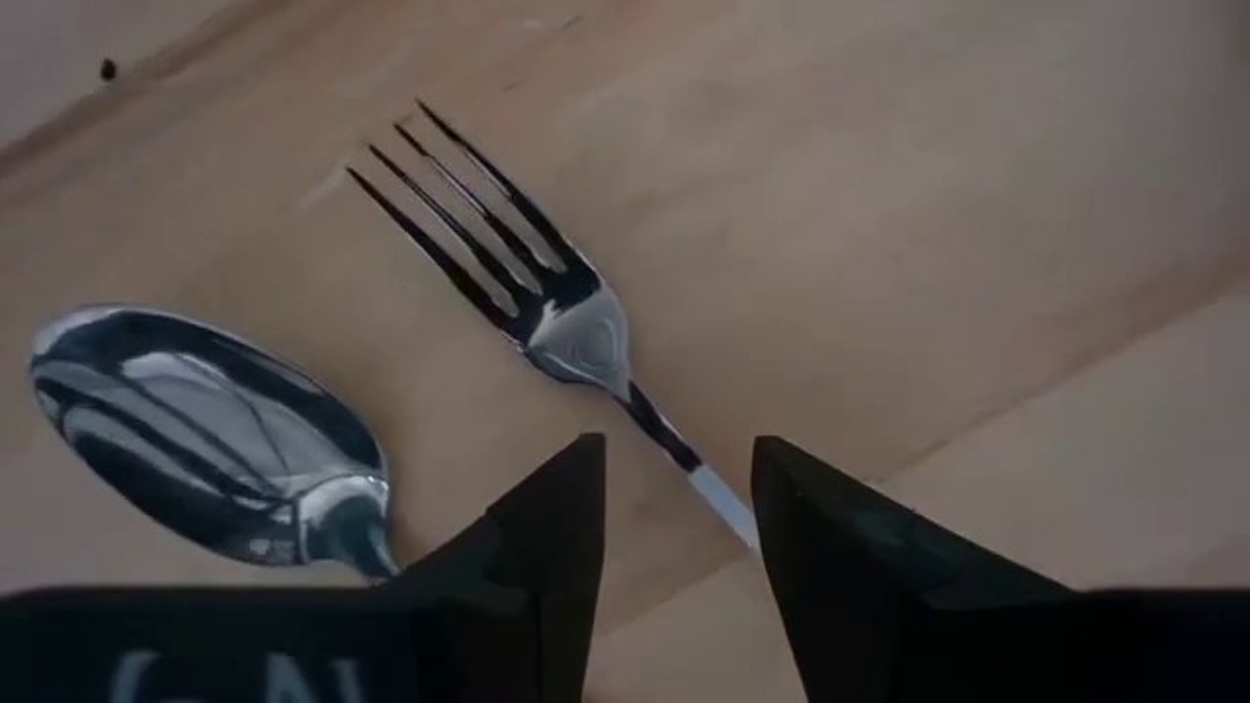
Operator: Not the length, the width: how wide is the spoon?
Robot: 3.8 cm
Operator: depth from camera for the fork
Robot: 12.0 cm
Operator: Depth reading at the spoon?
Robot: 11.5 cm
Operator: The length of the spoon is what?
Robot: 6.9 cm
